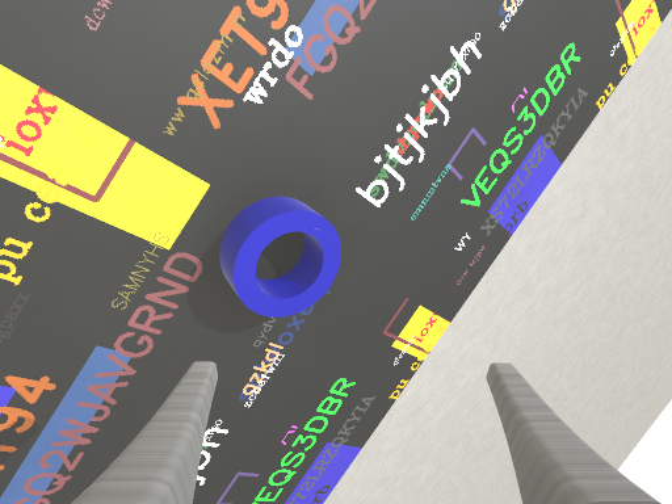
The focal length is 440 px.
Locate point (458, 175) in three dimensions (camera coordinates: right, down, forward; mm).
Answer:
(68, -43, 247)

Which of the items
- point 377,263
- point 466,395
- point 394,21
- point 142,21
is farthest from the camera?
point 466,395

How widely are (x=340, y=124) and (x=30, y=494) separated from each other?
0.696ft

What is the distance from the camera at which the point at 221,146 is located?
174mm

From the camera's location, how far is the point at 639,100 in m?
1.655

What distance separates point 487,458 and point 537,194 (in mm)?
2363

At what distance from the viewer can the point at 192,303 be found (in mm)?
196

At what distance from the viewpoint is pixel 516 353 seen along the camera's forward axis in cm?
197.7

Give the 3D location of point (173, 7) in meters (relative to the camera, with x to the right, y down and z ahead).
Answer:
(-0.054, -0.081, 0.148)

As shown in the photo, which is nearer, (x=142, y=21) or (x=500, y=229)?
(x=142, y=21)

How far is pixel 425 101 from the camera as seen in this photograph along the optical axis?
215 millimetres

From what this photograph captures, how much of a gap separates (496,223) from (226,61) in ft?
0.634

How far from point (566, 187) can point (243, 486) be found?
5.566 ft

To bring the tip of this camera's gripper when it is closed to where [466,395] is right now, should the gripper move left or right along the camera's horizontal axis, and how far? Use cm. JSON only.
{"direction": "right", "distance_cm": 55.5}

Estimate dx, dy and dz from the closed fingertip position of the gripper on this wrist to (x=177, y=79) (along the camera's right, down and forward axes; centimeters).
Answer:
(-6.1, -9.7, 2.4)

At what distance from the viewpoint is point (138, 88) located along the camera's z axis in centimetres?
15.2

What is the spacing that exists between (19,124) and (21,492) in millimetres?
158

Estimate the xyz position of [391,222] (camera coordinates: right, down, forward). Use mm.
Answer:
(30, -16, 236)

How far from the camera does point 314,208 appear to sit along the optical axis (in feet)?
0.683

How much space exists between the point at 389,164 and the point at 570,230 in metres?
1.810

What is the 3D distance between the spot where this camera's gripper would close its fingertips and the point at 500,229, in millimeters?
190

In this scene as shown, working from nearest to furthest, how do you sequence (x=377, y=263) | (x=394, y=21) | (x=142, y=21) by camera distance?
(x=142, y=21)
(x=394, y=21)
(x=377, y=263)

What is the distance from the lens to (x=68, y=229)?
0.522 feet

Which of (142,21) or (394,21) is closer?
(142,21)

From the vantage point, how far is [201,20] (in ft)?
0.503
